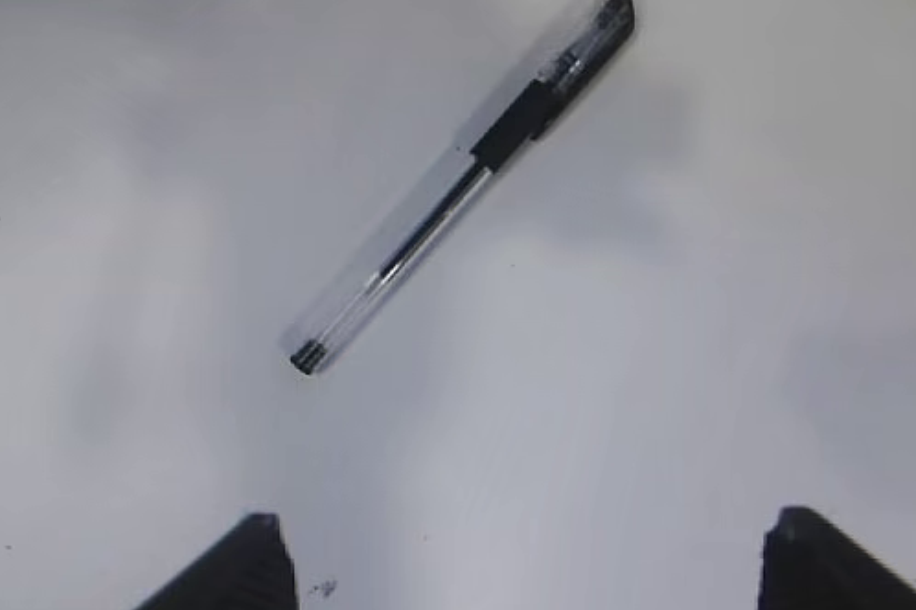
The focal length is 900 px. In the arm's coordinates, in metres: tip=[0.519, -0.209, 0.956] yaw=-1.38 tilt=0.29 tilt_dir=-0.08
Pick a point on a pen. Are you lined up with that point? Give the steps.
Pen: pixel (606, 32)
Spot straight below the gripper: (474, 351)
Gap right in the picture ~ 0.041 m
Gap up in the picture ~ 0.096 m
Picture right, in the arm's axes = (cos(yaw), sin(yaw)) = (cos(-1.38), sin(-1.38)) = (0.190, -0.982)
Picture up, in the arm's axes = (-sin(yaw), cos(yaw)) = (0.982, 0.190)
Move = gap right * picture right + gap up * picture up = 0.041 * (0.190, -0.982) + 0.096 * (0.982, 0.190) = (0.102, -0.022) m
Target = tip + move = (0.519, -0.209) + (0.102, -0.022) = (0.621, -0.231) m
Length of the move = sqrt(0.102**2 + (-0.022)**2) = 0.104 m
Lined up (within 0.02 m)? 0.104 >= 0.02, so no
